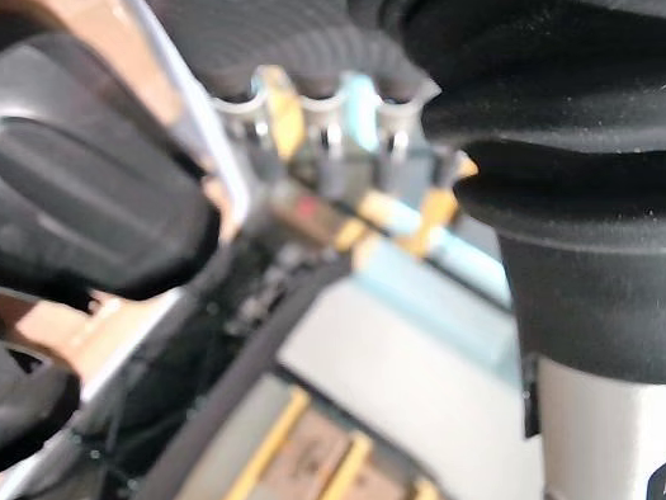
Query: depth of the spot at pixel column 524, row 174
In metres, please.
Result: That's 0.064 m.
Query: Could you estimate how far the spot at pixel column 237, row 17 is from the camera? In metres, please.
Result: Somewhere near 0.076 m.
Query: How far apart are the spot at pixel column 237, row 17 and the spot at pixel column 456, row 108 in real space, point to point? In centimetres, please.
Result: Just about 4.6 cm.
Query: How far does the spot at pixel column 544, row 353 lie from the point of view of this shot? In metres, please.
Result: It's about 0.082 m away.
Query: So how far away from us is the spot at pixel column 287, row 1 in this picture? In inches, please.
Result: That's 2.8 in.
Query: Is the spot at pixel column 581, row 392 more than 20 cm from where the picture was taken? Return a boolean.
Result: false
